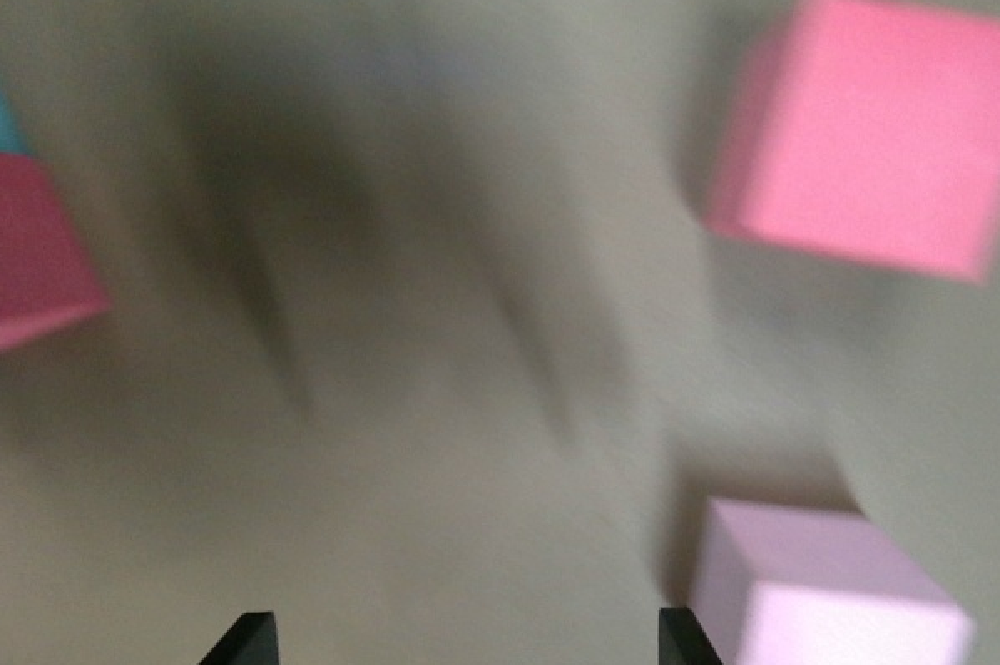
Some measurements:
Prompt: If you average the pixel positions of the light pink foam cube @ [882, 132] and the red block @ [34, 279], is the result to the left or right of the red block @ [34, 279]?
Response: right

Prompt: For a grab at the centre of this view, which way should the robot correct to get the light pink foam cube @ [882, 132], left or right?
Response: right

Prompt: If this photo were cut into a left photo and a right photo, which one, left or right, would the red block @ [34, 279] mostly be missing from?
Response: right

